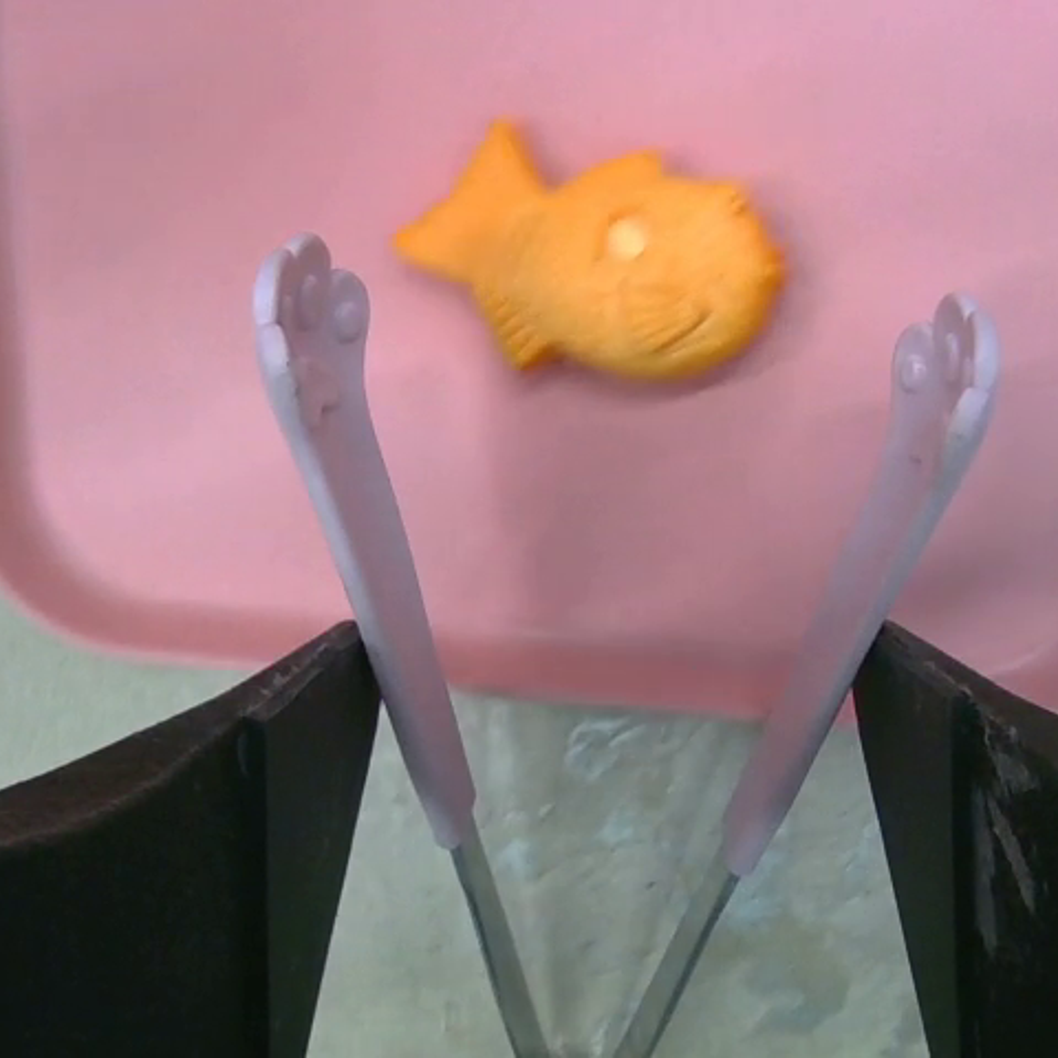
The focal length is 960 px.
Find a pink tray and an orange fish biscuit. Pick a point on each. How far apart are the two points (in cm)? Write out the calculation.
Pink tray: at (1015, 153), depth ~ 15.8 cm
Orange fish biscuit: at (618, 265), depth ~ 15.0 cm
Gap in the image plane ~ 6.9 cm
Depth gap = 15.8 - 15.0 = 0.8 cm
Straight-line distance = sqrt(gap in the image plane**2 + depth gap**2) = sqrt(6.9**2 + 0.8**2) = 6.9 cm
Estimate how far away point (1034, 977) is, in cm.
8.7
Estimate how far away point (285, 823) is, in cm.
10.8
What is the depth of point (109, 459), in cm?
18.0
